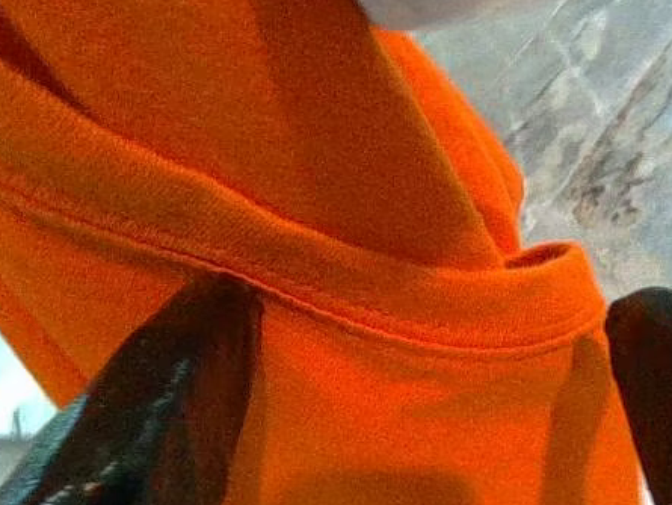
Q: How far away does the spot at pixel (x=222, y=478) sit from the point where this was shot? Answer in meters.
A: 0.082 meters.
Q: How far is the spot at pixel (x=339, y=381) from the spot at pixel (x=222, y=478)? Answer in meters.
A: 0.025 meters.
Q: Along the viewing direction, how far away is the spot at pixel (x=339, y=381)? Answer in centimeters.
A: 9.9 centimeters.
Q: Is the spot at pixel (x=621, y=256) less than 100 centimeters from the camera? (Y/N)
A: Y.
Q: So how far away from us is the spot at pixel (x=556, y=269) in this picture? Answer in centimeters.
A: 10.3 centimeters.
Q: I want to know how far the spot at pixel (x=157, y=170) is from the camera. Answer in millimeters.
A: 89 millimeters.
